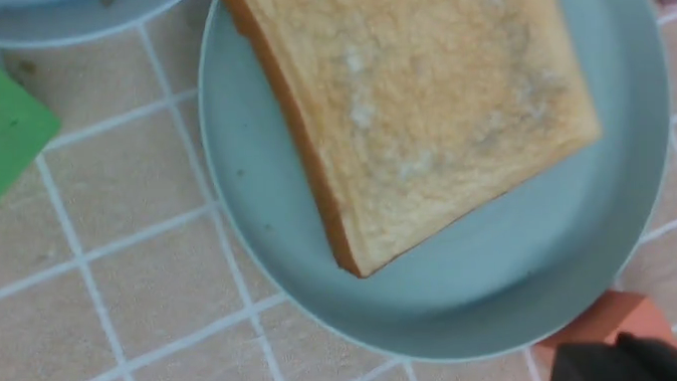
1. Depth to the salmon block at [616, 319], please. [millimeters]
338 mm
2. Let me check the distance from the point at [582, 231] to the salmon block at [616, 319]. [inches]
1.6 in
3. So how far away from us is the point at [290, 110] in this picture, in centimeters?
30.4 cm
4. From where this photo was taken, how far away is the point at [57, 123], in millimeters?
269 mm
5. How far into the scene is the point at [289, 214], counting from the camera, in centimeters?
32.7 cm
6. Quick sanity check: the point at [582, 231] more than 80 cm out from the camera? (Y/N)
N
